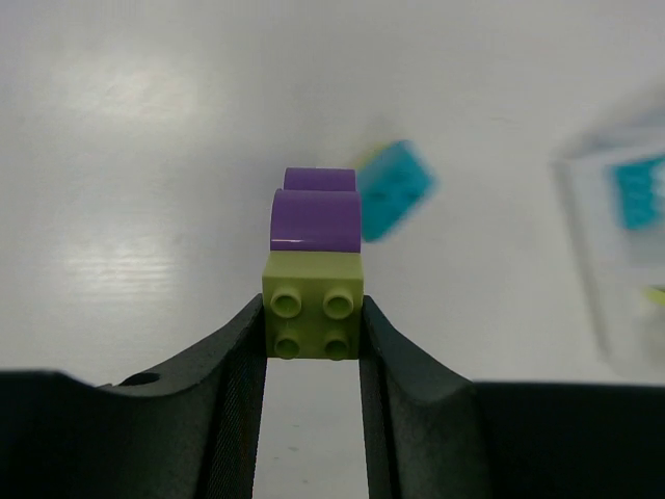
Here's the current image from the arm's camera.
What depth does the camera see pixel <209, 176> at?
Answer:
Roughly 0.273m
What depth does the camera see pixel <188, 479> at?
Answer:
Roughly 0.067m
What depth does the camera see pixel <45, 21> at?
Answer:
Roughly 0.228m
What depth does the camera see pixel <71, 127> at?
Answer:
Roughly 0.246m
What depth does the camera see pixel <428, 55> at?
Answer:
Roughly 0.283m
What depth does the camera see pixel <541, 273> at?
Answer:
Roughly 0.361m
